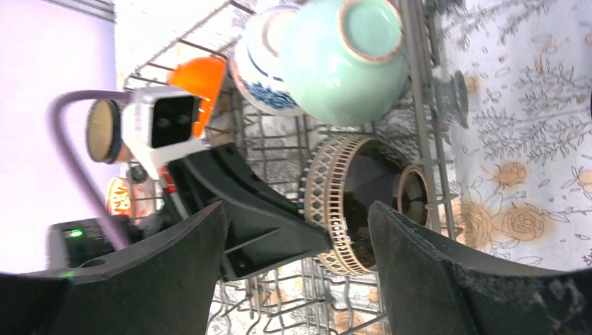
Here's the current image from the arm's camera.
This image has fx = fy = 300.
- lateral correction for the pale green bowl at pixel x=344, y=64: 1.3 inches to the right.
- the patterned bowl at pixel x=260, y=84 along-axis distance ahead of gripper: 6.5 inches.
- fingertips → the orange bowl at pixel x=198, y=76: 11.4 inches.
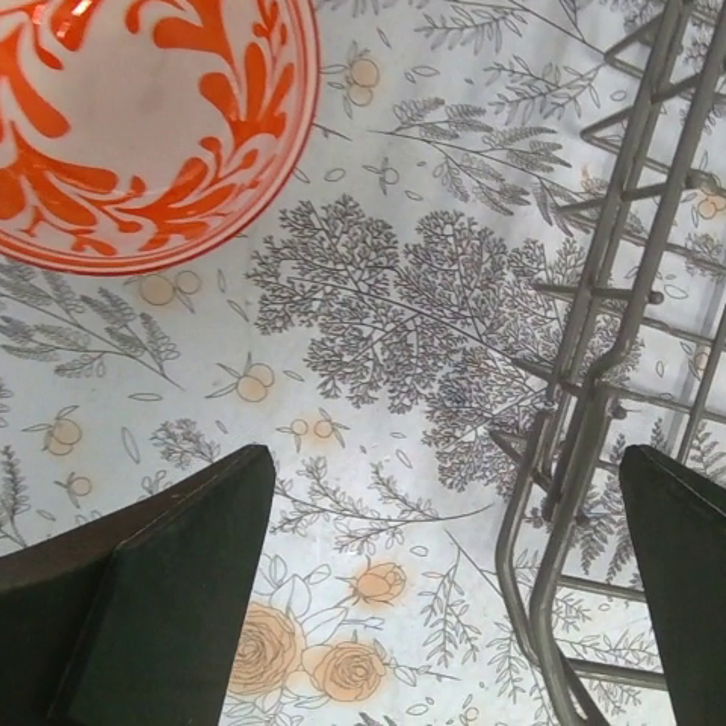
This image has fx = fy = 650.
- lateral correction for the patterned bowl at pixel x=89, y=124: 4.5 inches to the left.
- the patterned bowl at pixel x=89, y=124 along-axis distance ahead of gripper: 4.3 inches.
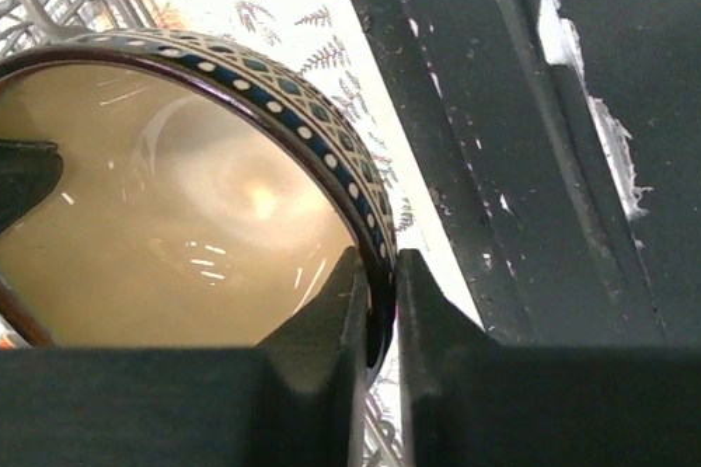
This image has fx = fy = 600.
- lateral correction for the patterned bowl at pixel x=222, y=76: 1.2 inches to the left.
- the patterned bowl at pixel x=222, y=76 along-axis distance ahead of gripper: 0.3 inches.
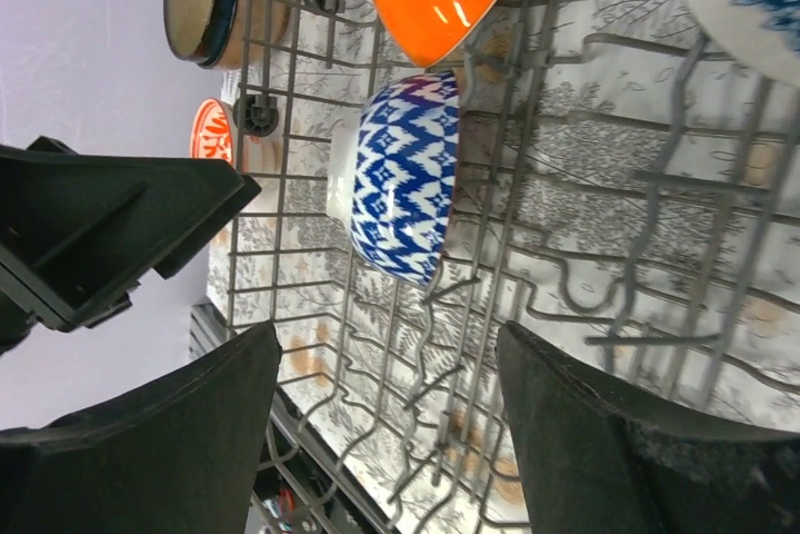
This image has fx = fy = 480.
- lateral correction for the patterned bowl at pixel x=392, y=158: 0.1 inches to the right.
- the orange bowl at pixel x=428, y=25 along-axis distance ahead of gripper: 5.8 inches.
